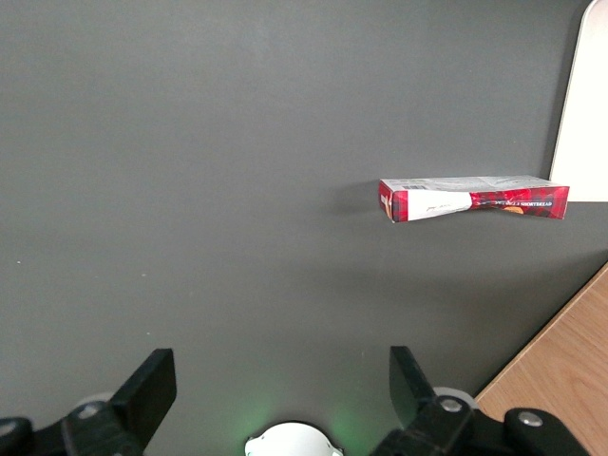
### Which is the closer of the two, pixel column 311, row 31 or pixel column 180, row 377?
pixel column 311, row 31

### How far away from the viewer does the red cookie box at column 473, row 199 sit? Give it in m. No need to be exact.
about 0.43 meters

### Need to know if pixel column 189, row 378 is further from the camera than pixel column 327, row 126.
yep

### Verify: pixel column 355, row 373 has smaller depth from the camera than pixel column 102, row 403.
nope

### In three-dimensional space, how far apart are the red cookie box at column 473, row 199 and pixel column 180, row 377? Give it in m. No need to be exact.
about 0.57 meters

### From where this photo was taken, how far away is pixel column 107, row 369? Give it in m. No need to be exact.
about 0.67 meters

